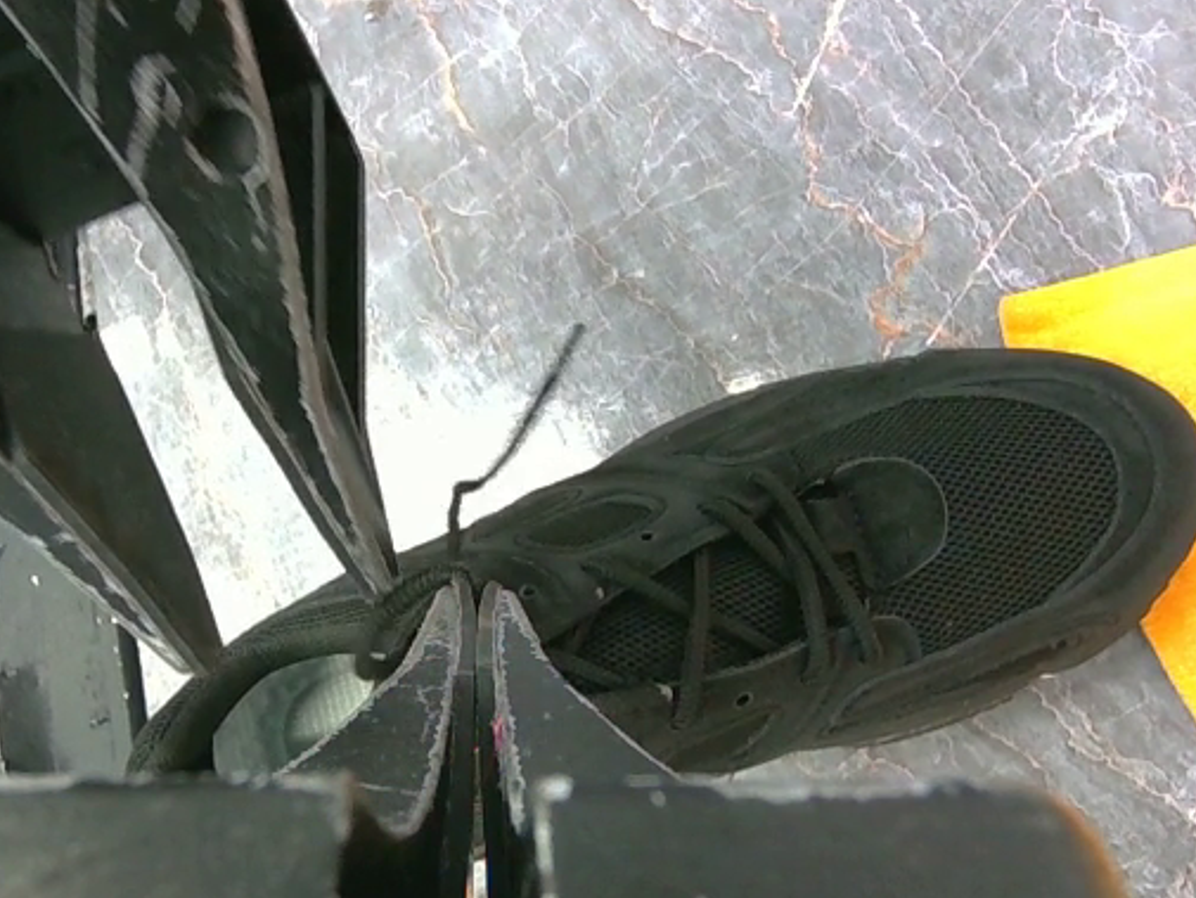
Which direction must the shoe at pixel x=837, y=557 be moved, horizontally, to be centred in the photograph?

left

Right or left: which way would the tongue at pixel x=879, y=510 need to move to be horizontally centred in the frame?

left

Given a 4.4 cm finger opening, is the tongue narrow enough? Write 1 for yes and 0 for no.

1

